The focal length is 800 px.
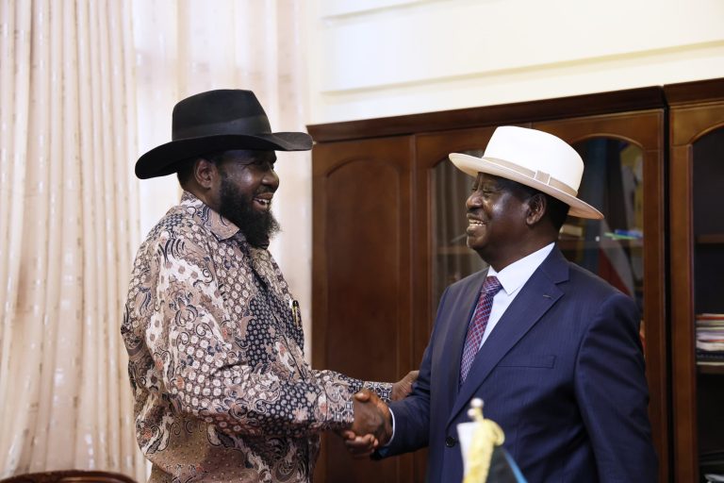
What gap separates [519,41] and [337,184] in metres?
1.08

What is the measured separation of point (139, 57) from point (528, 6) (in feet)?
5.72

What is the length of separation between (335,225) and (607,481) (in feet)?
6.17

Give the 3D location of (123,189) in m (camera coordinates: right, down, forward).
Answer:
(-0.95, -0.21, 3.18)

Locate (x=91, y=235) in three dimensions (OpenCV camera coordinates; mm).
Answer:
(-1051, -24, 3094)

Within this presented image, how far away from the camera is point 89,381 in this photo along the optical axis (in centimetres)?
307

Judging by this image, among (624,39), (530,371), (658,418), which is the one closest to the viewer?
(530,371)

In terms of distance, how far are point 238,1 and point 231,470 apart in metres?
2.49

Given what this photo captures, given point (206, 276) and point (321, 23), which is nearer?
point (206, 276)

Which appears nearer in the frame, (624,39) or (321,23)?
(624,39)

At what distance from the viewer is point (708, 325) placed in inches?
108

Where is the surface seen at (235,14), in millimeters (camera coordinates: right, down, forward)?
(-604, -1080, 3787)

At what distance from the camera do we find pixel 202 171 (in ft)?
7.30

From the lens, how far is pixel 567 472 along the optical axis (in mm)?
1920

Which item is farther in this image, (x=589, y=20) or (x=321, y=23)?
(x=321, y=23)

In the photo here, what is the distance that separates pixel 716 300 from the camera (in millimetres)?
2764

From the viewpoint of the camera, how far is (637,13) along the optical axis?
3.38m

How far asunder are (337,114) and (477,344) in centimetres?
224

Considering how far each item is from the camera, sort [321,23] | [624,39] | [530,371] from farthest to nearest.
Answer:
[321,23], [624,39], [530,371]

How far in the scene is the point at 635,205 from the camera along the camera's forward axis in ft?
9.41

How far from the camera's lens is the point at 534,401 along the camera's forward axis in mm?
1920

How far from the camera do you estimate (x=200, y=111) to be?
223 cm

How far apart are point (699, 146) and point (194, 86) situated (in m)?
2.11
